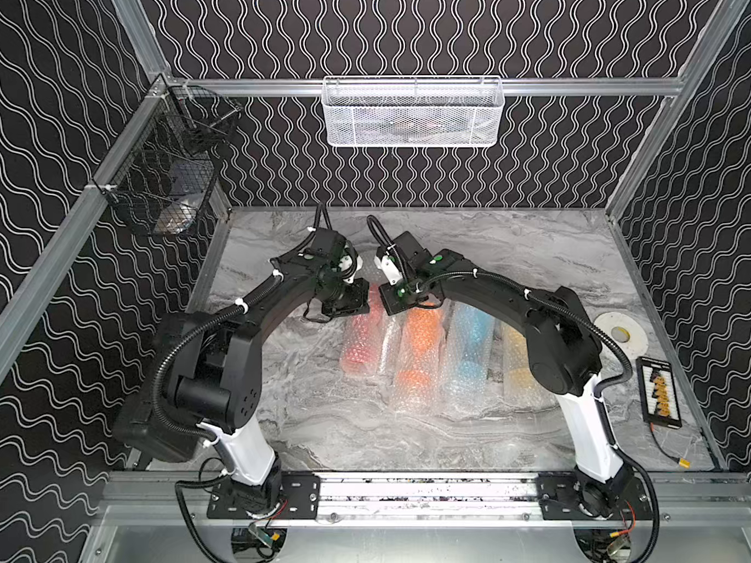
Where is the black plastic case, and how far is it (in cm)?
(154, 426), 66.7 cm
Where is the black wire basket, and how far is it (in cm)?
(160, 177), 95.4 cm
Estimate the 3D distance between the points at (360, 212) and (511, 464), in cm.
76.8
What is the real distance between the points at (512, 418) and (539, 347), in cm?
38.7
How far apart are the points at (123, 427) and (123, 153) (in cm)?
49.0
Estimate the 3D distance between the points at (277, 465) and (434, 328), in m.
0.400
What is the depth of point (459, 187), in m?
1.215
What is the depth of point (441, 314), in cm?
93.3
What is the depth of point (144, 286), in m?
0.896
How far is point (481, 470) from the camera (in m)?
0.796
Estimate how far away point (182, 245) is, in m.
1.046
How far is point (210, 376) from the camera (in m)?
0.484
